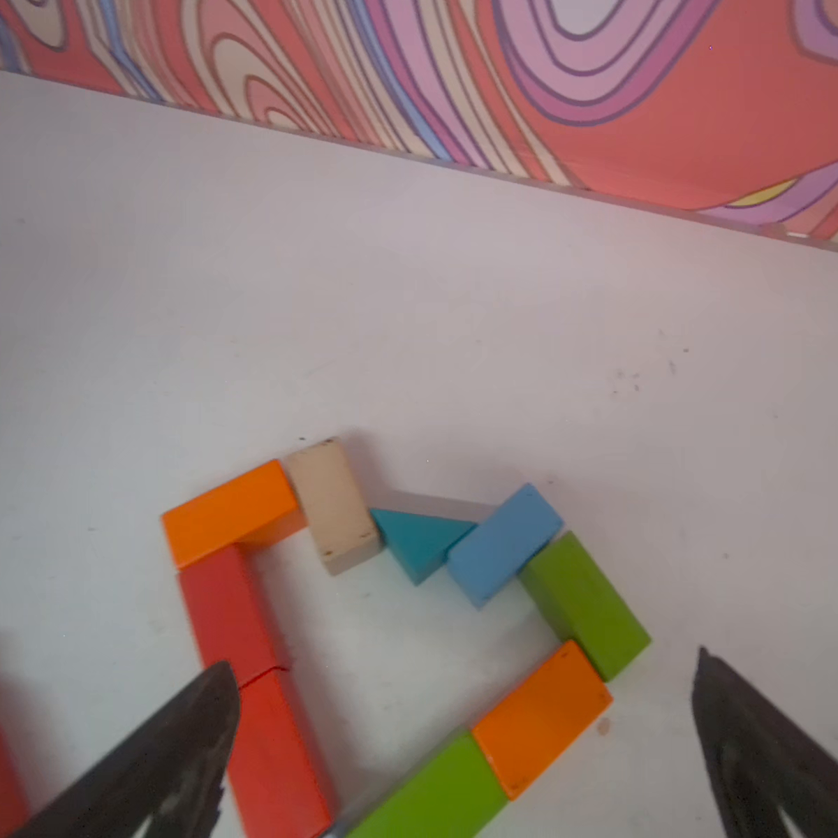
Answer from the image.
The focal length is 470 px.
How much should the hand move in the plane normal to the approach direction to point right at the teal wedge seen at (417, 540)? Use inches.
1.1 inches left, 2.6 inches down
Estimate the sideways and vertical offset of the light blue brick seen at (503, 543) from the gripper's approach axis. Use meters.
0.014 meters right, 0.071 meters down
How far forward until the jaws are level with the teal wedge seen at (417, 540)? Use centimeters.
12.1 centimeters
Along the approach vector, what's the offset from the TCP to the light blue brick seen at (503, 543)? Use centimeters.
12.4 centimeters
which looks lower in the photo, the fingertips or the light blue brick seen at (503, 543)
the fingertips
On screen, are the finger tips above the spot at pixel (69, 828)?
yes
